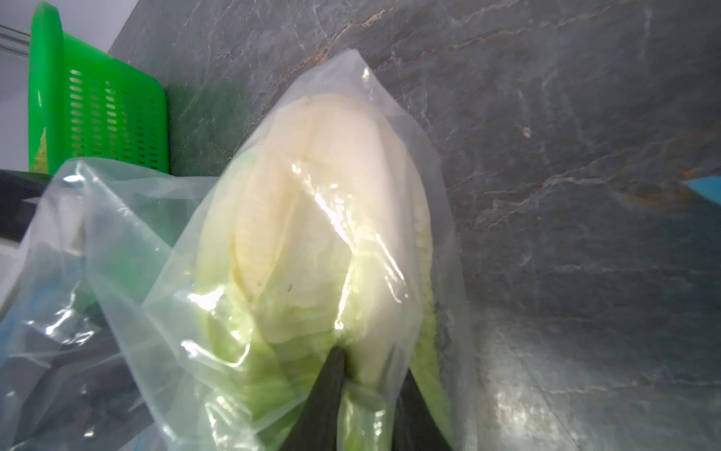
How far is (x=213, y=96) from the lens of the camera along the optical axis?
0.250m

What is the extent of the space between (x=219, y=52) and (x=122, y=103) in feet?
0.418

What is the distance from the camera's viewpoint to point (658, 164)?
0.084 meters

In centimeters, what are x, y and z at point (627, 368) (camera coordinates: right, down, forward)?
(9.4, 5.0, 8.9)

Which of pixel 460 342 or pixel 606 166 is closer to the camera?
pixel 606 166

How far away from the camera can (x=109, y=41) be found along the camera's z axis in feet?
1.650

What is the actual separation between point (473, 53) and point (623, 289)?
10.5 centimetres

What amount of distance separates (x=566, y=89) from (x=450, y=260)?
79 millimetres

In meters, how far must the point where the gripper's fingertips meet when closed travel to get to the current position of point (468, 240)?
0.068

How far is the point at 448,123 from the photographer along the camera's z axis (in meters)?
0.122

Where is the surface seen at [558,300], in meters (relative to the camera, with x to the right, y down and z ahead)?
(0.077, 0.030, 0.100)

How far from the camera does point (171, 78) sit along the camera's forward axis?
1.019 ft

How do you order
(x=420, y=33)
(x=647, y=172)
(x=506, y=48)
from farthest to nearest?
(x=420, y=33) → (x=506, y=48) → (x=647, y=172)

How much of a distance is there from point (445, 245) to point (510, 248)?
0.090ft

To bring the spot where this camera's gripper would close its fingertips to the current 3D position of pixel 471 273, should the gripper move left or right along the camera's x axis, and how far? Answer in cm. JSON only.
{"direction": "right", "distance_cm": 5.0}

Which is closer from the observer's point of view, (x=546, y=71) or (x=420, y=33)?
(x=546, y=71)

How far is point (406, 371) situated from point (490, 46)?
0.127m

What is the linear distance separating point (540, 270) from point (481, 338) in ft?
0.125

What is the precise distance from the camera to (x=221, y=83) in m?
0.241

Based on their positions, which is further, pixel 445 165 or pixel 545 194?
pixel 445 165

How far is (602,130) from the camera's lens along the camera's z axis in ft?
0.299

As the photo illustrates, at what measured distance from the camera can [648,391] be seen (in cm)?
8.7

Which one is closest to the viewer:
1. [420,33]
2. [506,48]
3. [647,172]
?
[647,172]

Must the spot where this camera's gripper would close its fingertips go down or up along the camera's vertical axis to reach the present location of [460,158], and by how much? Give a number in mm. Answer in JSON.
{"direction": "up", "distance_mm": 77}

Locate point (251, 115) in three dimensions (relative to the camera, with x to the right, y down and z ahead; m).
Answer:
(-0.093, -0.081, 0.213)

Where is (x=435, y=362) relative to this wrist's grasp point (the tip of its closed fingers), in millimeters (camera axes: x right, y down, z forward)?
(36, 17, 32)

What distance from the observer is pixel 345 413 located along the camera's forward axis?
85 mm
